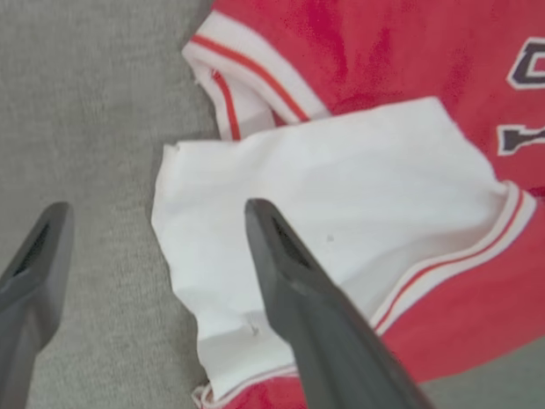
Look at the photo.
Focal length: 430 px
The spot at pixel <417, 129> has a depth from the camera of 18 centimeters.
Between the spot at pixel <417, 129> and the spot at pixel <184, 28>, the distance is 10 centimeters.
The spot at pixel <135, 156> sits 16 centimeters from the camera.
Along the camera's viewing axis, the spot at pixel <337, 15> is 17 centimeters out.
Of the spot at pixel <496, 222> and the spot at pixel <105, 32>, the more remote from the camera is the spot at pixel <496, 222>.
